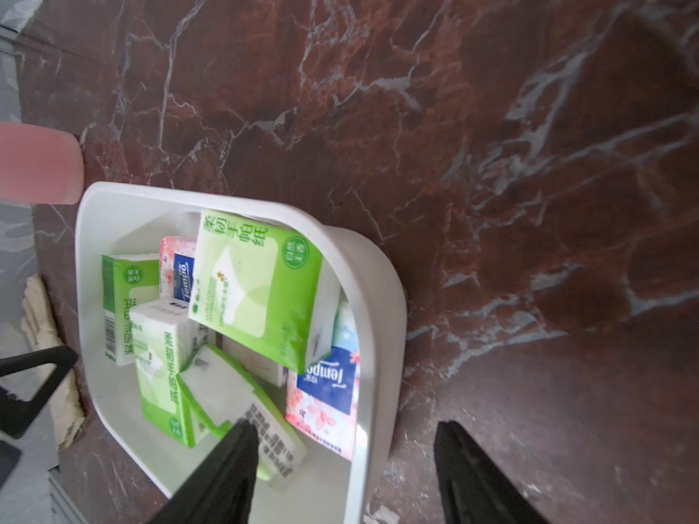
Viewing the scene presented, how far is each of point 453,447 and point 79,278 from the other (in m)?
0.271

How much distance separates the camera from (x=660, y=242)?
10.4cm

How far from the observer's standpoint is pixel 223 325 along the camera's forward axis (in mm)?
133

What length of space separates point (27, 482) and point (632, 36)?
93.9 centimetres

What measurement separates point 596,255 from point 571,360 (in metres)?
0.040

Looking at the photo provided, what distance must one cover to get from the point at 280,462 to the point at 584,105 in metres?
0.212

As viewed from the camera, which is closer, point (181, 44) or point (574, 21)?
point (574, 21)

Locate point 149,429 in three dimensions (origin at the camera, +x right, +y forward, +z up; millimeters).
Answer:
(-145, 209, -113)

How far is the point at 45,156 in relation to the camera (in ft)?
1.047

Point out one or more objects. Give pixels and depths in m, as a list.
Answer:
- green packet (226,394): 0.147 m

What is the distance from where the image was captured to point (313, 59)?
0.171 meters

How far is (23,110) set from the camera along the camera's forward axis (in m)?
0.453

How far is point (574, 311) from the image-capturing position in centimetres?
11.8

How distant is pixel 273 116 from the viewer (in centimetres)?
18.9

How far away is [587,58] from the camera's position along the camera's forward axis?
0.360 feet

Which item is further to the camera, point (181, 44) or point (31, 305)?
point (31, 305)

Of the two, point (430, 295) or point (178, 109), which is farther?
point (178, 109)

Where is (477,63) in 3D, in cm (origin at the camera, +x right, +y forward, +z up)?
(5.5, 12.8, 7.9)
